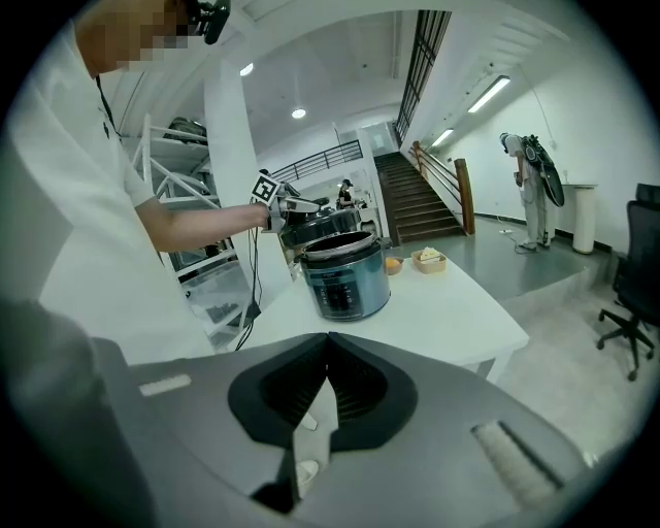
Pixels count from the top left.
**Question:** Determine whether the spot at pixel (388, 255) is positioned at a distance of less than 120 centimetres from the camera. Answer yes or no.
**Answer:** no

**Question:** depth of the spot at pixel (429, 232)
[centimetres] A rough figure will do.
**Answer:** Depth: 248 centimetres.

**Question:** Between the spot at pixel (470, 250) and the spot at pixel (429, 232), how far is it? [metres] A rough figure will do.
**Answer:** Close to 0.91 metres.

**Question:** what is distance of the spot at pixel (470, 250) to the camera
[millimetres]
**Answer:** The camera is 1648 millimetres from the spot at pixel (470, 250).

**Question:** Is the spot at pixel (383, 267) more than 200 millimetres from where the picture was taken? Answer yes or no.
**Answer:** yes

